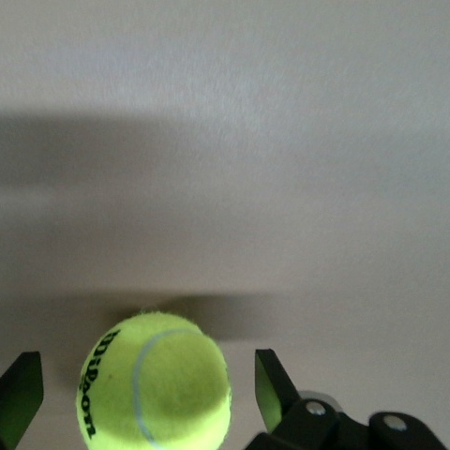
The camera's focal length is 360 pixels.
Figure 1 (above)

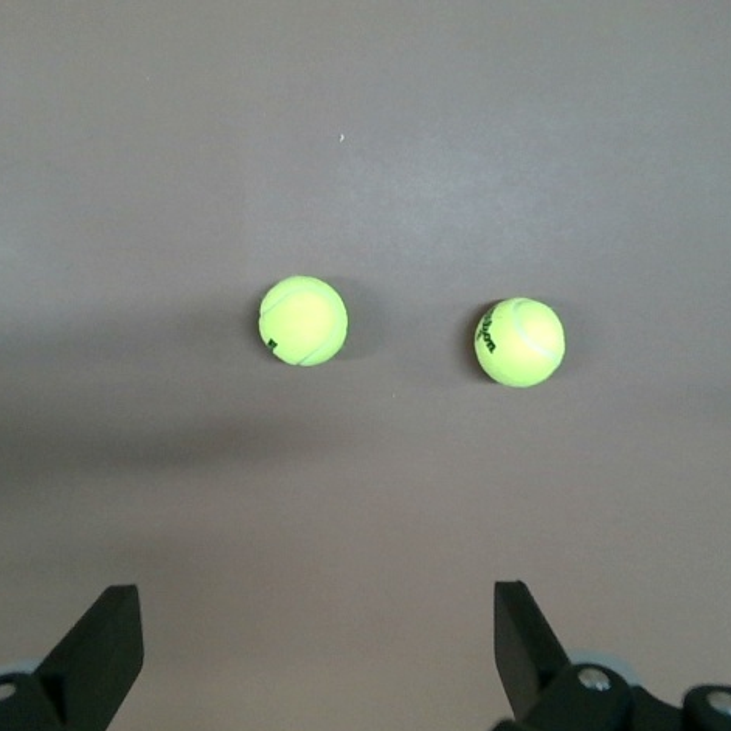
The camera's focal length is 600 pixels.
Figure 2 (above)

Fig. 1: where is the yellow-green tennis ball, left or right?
Left

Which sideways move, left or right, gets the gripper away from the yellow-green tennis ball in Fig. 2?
Left

